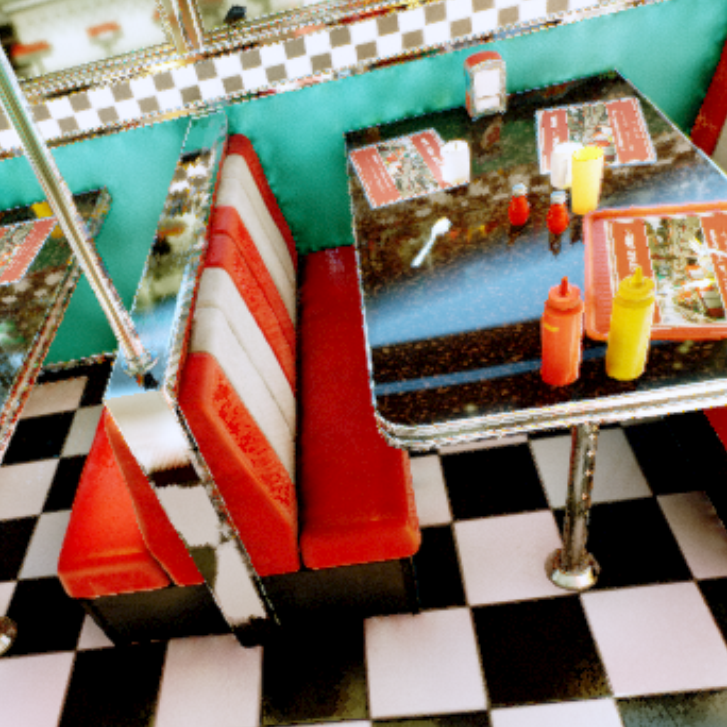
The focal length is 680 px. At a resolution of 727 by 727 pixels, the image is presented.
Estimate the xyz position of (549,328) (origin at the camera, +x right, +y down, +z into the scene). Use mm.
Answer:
(359, -58, 1412)

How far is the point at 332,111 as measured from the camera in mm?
2762

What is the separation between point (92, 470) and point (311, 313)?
102 cm

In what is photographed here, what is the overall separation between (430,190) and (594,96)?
2.51 ft

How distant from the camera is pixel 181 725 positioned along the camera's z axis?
1.89 meters

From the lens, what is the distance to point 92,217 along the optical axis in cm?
262

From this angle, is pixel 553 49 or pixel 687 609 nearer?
pixel 687 609

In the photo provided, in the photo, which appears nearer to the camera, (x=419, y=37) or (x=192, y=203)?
(x=192, y=203)

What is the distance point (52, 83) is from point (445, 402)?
208 cm

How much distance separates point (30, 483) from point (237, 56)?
6.33 ft

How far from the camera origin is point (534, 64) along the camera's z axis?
2.74 meters

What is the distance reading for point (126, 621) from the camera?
2060mm

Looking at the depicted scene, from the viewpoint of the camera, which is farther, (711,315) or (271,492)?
(271,492)

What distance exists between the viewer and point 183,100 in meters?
2.68

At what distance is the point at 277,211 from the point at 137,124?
625mm

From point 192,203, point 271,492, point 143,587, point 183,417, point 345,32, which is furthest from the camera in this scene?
point 345,32

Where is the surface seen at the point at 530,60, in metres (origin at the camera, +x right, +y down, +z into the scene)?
(0.59, -1.07, 2.73)

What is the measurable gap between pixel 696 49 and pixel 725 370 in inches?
70.3

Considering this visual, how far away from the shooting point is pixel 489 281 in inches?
72.3

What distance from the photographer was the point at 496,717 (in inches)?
71.4

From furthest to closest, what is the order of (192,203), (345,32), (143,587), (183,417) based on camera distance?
(345,32), (192,203), (143,587), (183,417)

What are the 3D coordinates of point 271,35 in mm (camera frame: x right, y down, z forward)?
(-345, -1139, 2567)

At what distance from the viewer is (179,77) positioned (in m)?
2.63
